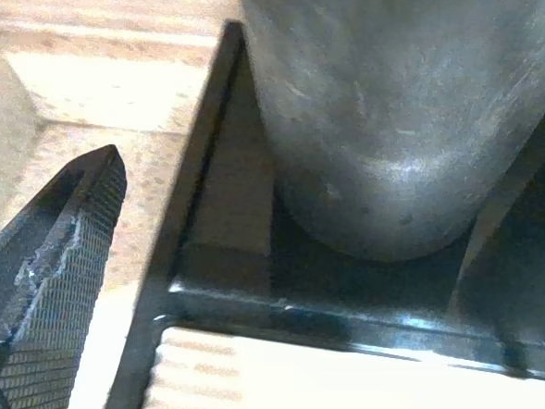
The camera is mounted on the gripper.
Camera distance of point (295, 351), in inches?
5.6
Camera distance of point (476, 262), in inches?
6.0
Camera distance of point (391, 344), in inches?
5.6
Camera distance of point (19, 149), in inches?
10.0
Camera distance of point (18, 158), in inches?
10.0
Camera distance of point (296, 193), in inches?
5.7
